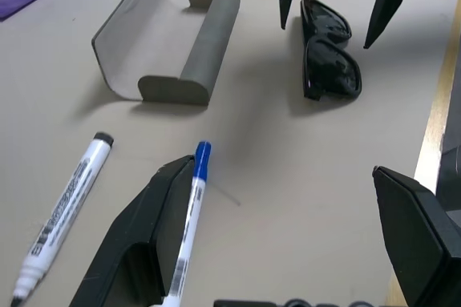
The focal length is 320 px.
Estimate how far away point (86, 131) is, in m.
0.252
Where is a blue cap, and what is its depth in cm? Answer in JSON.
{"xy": [204, 148], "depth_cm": 22.7}
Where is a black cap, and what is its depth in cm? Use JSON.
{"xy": [102, 136], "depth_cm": 23.2}
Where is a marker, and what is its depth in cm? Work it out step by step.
Pixel: (43, 251)
Endpoints: (50, 218), (69, 228)
Size in the image = √((69 − 50)² + (228 − 218)²) = 21 px
Actual size ≈ 1.3 cm
Depth = focal length × actual size ÷ size in the image = 320 × 1.3 ÷ 21 = 19.8 cm
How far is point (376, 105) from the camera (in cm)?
26.5
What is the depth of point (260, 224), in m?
0.202
